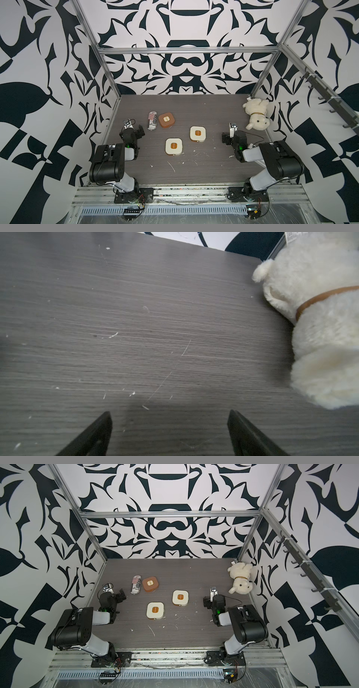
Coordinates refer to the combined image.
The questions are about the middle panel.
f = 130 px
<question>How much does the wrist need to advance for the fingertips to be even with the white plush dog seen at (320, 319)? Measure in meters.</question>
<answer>0.075</answer>
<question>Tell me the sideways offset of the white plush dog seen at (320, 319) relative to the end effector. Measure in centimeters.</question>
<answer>16.0 to the right</answer>
